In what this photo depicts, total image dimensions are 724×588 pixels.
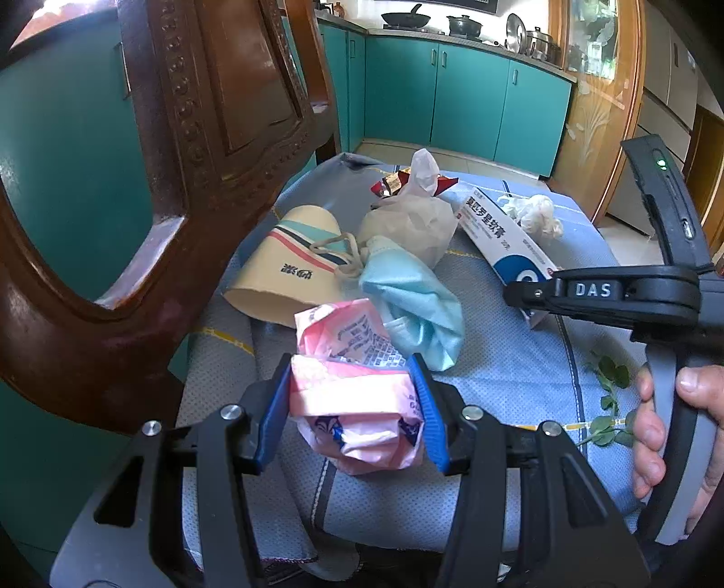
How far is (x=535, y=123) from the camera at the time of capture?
3.917 feet

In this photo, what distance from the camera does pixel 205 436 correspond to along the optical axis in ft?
0.203

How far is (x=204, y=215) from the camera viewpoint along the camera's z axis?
4.96 inches

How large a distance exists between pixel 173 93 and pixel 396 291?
158 mm

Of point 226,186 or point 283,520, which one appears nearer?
point 283,520

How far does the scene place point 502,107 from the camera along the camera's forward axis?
1208mm

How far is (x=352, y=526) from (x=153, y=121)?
0.227 metres

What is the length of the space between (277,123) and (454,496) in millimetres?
286

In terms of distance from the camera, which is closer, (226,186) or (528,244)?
(226,186)

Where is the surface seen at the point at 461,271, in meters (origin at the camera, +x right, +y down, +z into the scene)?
(0.095, -0.017, 0.227)

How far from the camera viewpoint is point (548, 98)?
1.035 m

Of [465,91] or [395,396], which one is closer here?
[395,396]

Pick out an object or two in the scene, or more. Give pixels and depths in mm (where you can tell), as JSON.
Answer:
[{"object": "box", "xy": [492, 225], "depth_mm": 214}, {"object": "paper cup", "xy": [284, 267], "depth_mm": 174}, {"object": "white plastic bag", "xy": [412, 222], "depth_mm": 192}, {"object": "green leafy sprig", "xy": [610, 385]}, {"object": "crumpled pink wrapper", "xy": [348, 362]}, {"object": "blue face mask", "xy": [412, 298], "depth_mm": 145}]

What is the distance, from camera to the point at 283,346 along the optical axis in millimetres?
182

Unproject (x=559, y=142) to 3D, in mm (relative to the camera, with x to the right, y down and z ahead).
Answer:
(1353, -965, 1221)

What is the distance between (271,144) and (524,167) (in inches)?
73.53

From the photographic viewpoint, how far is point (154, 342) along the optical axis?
0.096 meters

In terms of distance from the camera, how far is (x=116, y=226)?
0.320 metres
